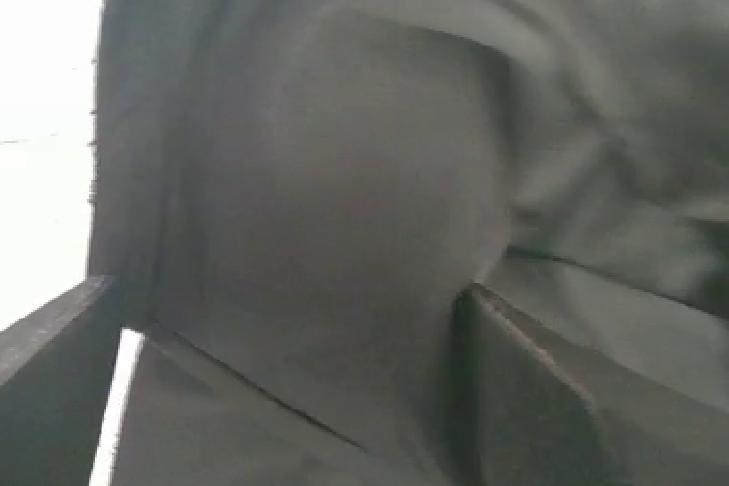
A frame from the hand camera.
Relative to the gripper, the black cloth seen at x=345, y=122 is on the right.
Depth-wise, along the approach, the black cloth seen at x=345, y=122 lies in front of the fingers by 1.9 cm.
